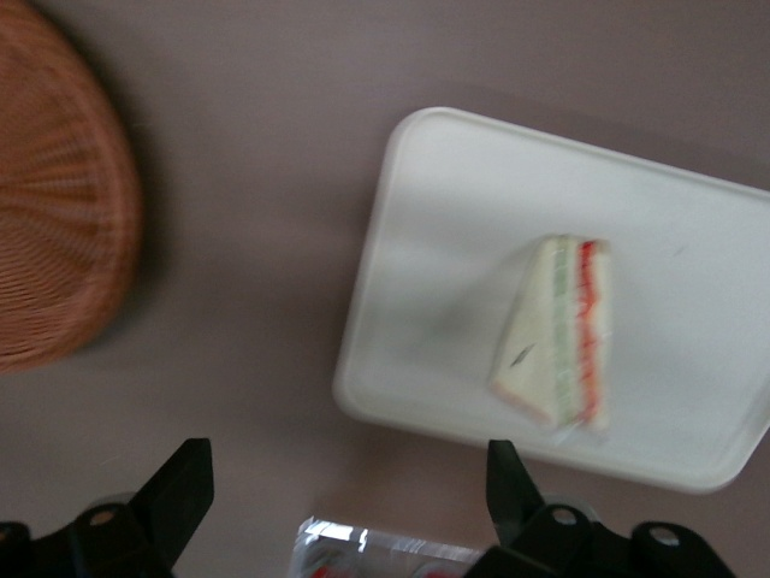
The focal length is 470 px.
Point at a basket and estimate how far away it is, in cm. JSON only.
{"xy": [48, 204], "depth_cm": 36.1}
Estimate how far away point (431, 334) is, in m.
0.397
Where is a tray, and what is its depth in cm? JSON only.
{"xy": [445, 241], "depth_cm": 37.0}
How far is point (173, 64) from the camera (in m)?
0.334
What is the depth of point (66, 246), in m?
0.370
